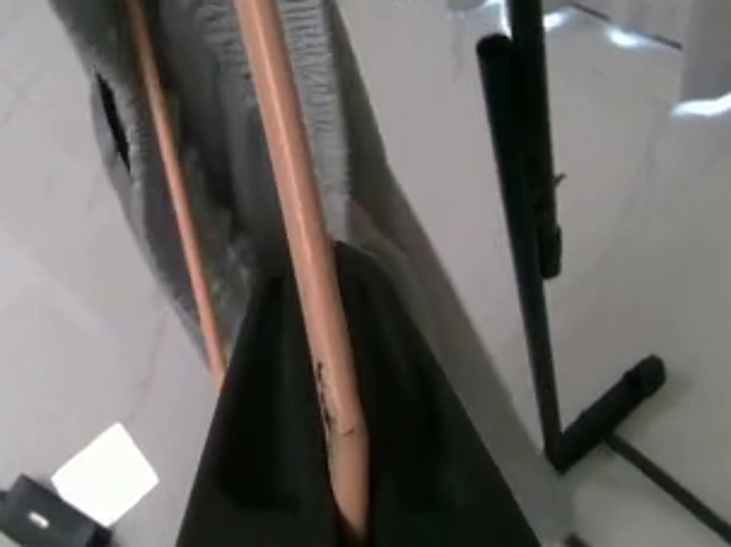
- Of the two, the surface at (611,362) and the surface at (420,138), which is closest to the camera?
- the surface at (611,362)
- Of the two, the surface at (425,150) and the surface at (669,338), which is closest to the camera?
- the surface at (669,338)
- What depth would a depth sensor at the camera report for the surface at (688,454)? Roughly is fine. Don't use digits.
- one hundred twelve centimetres
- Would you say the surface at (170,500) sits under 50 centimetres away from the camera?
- no
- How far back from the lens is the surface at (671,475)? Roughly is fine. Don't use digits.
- one hundred ten centimetres
